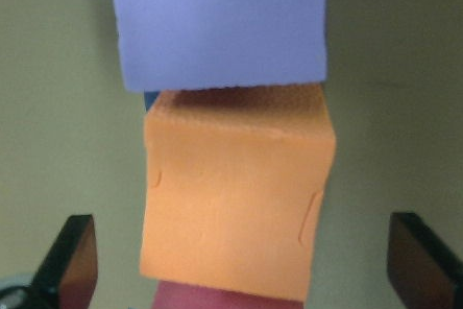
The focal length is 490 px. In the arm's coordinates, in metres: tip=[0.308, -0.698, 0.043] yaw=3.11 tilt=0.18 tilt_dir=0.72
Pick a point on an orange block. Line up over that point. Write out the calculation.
Orange block: at (236, 190)
Going straight down, the gripper lands at: (241, 221)
Offset right in the picture ≈ -0.002 m
Offset up in the picture ≈ 0.011 m
Picture right, in the arm's axes = (cos(yaw), sin(yaw)) = (cos(3.11), sin(3.11)) = (-1.000, 0.032)
Picture up, in the arm's axes = (-sin(yaw), cos(yaw)) = (-0.032, -1.000)
Move = offset right × picture right + offset up × picture up = -0.002 × (-1.000, 0.032) + 0.011 × (-0.032, -1.000) = (0.002, -0.011) m
Target = tip + move = (0.308, -0.698) + (0.002, -0.011) = (0.310, -0.709) m
Length of the move = √(0.002² + (-0.011)²) = 0.011 m
Already lined up (within 0.02 m)? 0.011 < 0.02, so yes
